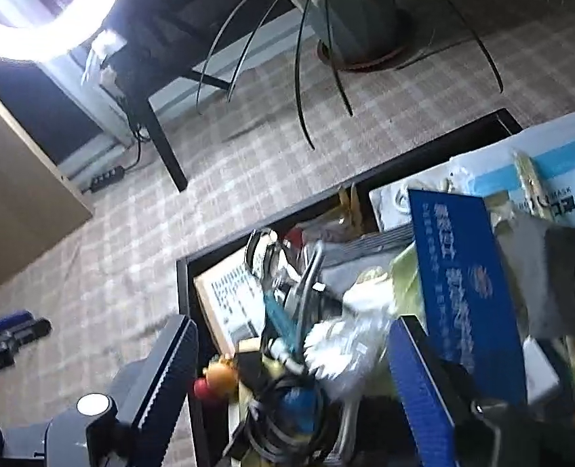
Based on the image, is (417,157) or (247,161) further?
(247,161)

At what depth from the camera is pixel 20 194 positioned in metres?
0.518

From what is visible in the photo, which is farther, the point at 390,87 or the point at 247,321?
the point at 390,87

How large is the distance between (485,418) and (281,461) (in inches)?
6.27

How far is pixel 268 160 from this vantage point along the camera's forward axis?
464mm

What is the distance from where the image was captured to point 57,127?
614 millimetres

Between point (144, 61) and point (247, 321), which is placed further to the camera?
point (144, 61)

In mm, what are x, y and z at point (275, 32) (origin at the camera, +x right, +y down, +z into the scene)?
(-19, -308, 588)

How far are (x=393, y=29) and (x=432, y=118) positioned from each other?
13.9 centimetres

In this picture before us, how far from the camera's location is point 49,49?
40.0 centimetres

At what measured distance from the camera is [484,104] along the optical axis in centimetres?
37.3

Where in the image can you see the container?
(275,233)

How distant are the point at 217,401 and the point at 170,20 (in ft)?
1.674

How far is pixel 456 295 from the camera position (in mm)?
201

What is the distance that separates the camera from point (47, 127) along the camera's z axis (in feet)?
1.989

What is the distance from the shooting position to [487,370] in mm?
175

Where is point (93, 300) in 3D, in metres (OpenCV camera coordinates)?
(-0.242, 0.086, 0.479)

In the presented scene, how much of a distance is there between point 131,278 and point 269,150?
0.728 feet
